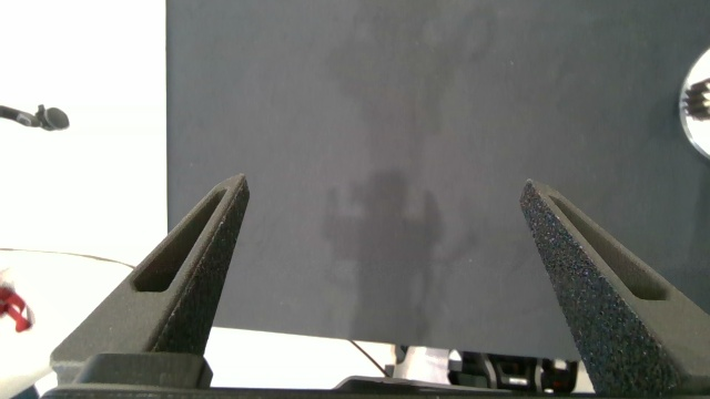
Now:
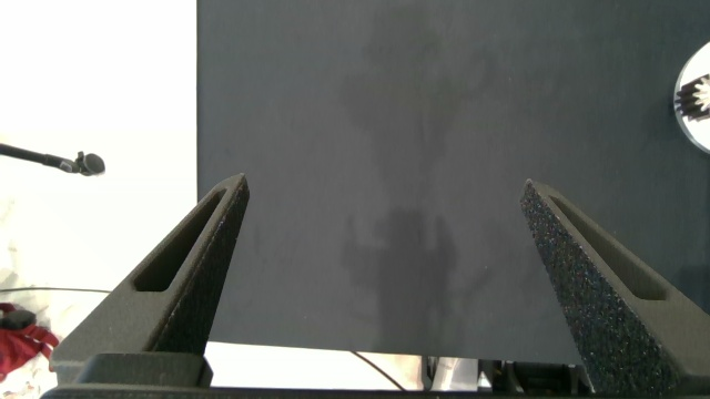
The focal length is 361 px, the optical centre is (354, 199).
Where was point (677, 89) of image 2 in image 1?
[685, 86]
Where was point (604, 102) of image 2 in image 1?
[607, 95]
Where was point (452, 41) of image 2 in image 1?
[453, 16]
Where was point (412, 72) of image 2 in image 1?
[408, 47]
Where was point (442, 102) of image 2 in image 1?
[438, 83]
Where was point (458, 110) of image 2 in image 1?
[455, 93]
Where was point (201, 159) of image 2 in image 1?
[173, 129]
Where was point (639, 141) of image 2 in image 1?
[639, 138]
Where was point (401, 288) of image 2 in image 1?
[382, 277]
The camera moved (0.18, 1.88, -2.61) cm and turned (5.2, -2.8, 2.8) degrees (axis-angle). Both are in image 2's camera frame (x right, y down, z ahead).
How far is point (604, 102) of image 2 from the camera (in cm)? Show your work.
Same point in image 1: (607, 95)
Lens distortion: small
With the camera's turn undone = (607, 95) rotated by (-5.2, 2.8, -2.8) degrees = (623, 114)
Shift in x = 623 - 604 = 19 px
Pixels from centre = 623 - 354 = 269 px
Depth = (focal length × move right - pixels from centre × move ahead) / shift = (361 × 0.18 - 269 × (-2.61)) / 19 = (64.98 - (-702.09)) / 19 = 767.07 / 19 = 40.4 cm
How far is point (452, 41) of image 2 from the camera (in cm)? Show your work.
Same point in image 1: (453, 16)
Lens distortion: small
With the camera's turn undone = (453, 16) rotated by (-5.2, 2.8, -2.8) degrees = (460, 48)
Shift in x = 460 - 452 = 8 px, too small to triangulate
Depth ≈ 42.2 cm
